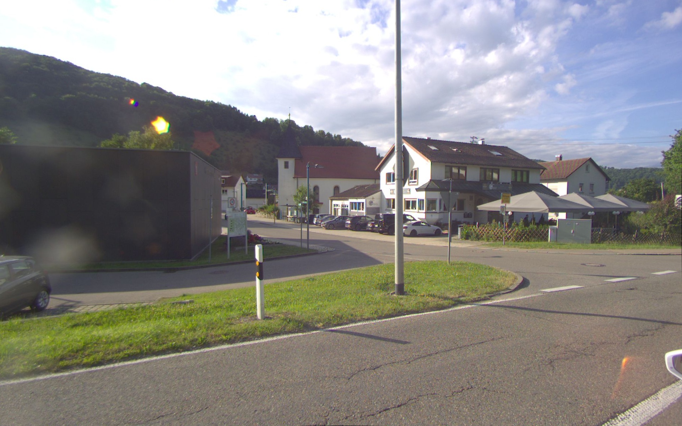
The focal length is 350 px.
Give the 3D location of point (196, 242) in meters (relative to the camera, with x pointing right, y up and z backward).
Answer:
(-8.92, -1.58, -21.20)

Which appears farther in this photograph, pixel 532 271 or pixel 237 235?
pixel 237 235

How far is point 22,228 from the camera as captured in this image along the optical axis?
56.4 ft

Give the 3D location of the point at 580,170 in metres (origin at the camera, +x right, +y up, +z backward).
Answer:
(32.89, 6.00, -48.47)

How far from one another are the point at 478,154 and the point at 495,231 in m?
15.9

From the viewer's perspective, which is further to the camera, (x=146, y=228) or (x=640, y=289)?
(x=146, y=228)

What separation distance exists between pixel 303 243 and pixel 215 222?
11516mm

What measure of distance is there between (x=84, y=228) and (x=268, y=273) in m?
11.4

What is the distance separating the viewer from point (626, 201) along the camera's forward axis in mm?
31350

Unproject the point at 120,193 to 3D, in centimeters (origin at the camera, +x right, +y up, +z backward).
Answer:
(-1151, 108, -1808)

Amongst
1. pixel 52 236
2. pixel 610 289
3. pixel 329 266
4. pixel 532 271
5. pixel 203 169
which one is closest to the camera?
pixel 610 289

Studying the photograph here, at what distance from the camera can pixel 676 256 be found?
14811 millimetres

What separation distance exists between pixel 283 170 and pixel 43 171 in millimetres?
52714

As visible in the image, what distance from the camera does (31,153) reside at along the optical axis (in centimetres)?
1714

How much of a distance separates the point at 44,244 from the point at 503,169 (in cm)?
4002

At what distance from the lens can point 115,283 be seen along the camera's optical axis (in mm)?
12552

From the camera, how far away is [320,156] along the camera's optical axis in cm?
6968

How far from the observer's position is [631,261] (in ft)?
42.5

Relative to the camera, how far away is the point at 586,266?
1180cm

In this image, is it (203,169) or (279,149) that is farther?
(279,149)

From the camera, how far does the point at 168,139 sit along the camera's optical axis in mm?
55686

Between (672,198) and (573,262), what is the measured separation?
17.2 m

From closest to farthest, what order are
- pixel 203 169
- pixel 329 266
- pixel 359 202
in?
1. pixel 329 266
2. pixel 203 169
3. pixel 359 202
